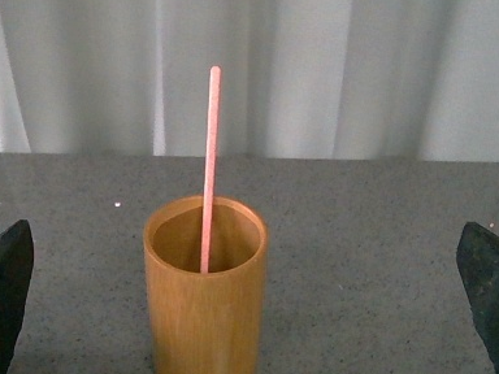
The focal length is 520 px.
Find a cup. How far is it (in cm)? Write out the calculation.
Location: (205, 317)
Opposite edges: (148, 300), (261, 300)
Span in pixels = 261 − 148 = 113 px
Actual span ≈ 7.4 cm
Distance = focal length × actual span ÷ span in pixels = 520 × 7.4 ÷ 113 = 34.1 cm
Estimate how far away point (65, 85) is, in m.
0.628
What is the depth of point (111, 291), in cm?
46.3
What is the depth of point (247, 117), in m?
0.659
